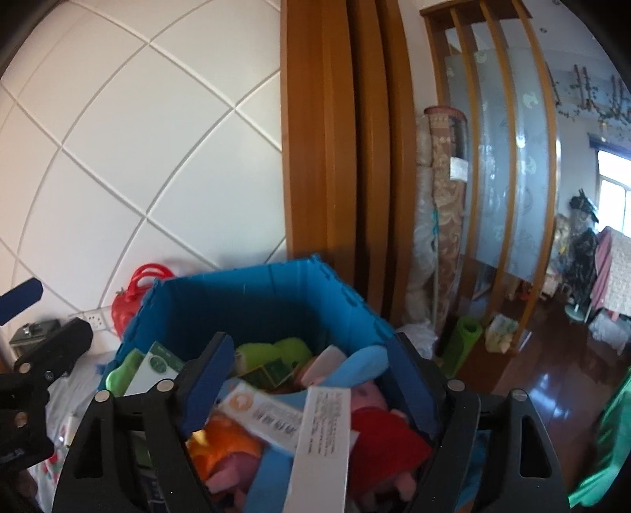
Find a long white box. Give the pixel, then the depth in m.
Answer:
(322, 446), 0.153 m

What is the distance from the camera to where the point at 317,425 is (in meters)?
0.172

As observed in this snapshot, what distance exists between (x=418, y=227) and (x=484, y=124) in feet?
2.259

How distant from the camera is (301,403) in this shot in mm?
245

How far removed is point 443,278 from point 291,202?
29.48 inches

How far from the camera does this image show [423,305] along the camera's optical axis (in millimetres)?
991

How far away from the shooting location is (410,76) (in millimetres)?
622

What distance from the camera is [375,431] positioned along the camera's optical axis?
203 mm

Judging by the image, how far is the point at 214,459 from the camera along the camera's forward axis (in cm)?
16.6

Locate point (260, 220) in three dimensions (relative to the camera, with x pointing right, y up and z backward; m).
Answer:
(-0.157, 0.153, -0.742)

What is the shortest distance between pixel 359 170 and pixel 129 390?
757mm

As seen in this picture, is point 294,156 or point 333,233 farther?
point 333,233

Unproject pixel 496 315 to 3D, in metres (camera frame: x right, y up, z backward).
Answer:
(0.979, -0.241, -0.995)

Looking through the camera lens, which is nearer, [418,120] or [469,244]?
[418,120]

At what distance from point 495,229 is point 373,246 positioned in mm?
707

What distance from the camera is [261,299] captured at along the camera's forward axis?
0.577m

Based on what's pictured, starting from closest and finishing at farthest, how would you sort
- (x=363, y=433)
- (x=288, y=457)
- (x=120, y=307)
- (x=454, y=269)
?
(x=288, y=457) → (x=363, y=433) → (x=120, y=307) → (x=454, y=269)

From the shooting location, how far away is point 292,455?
17.6 centimetres
